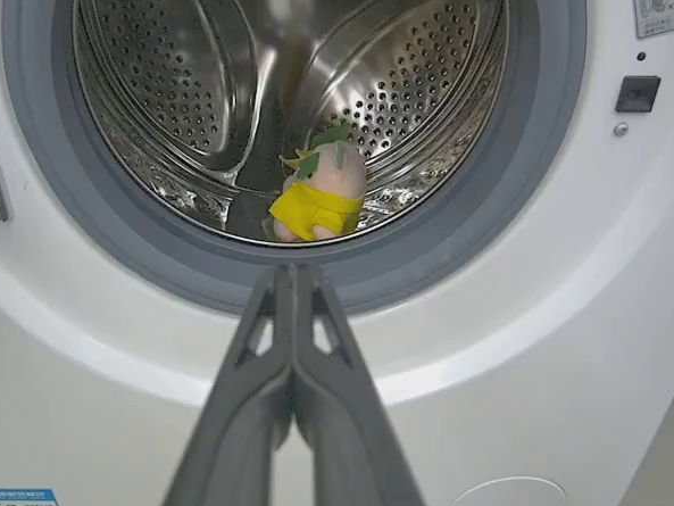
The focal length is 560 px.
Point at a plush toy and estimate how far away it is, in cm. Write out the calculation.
Position in the image: (323, 192)
Edge pixels: (284, 184), (365, 184)
Size in the image = 365 - 284 = 81 px
Physical size ≈ 8.1 cm
Distance from the camera = focal length · physical size / size in the image = 560 · 8.1 / 81 = 56.0 cm
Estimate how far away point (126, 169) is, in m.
0.450
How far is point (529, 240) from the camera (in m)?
0.390
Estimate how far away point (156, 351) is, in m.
0.437
